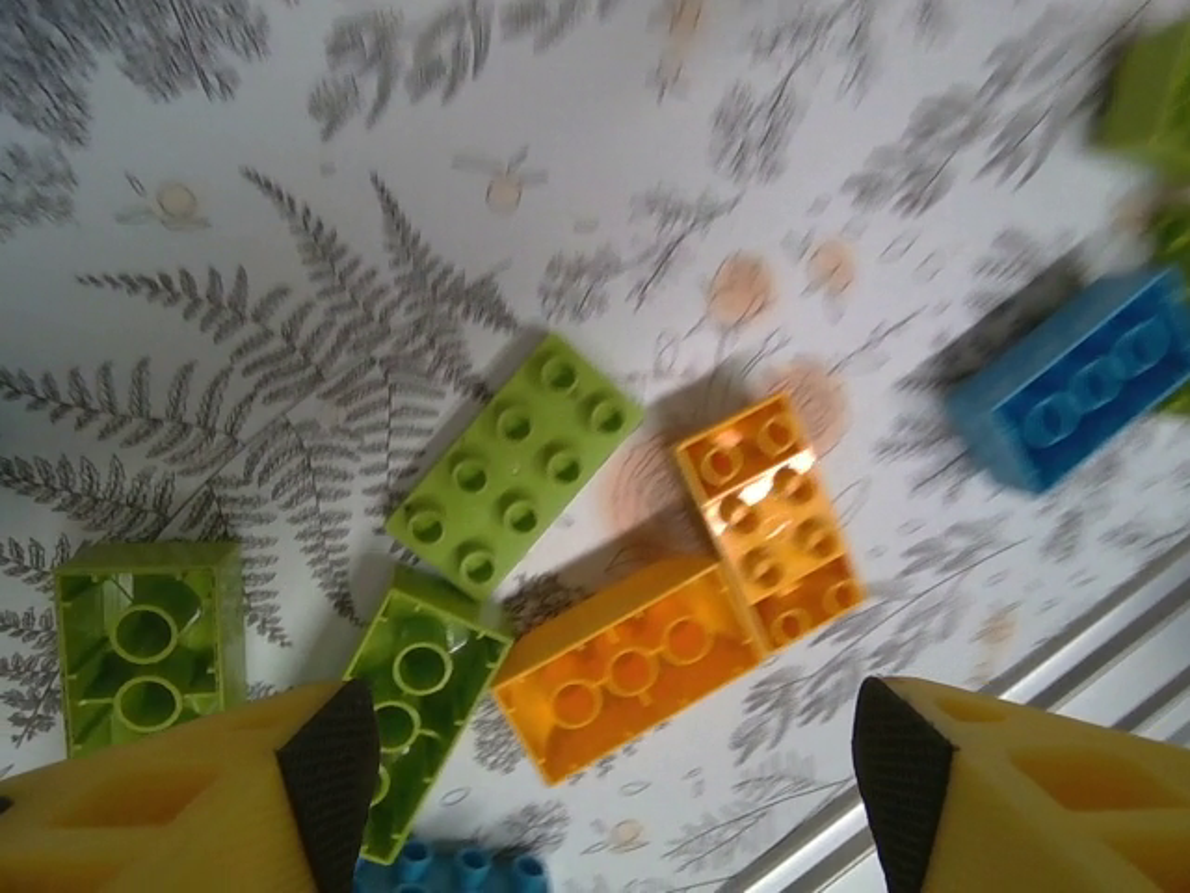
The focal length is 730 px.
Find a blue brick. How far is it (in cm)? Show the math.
Position in the image: (1109, 354)
Endpoints: (1044, 322), (1123, 427)
Apparent size = √((1123 - 1044)² + (427 - 322)²) = 131 px
Physical size ≈ 3.6 cm
Distance from the camera = focal length · physical size / apparent size = 730 · 3.6 / 131 = 20.1 cm
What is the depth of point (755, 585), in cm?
18.2
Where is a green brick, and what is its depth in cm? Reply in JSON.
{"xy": [151, 614], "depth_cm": 15.8}
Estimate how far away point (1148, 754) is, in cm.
6.8
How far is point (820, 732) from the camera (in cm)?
22.0
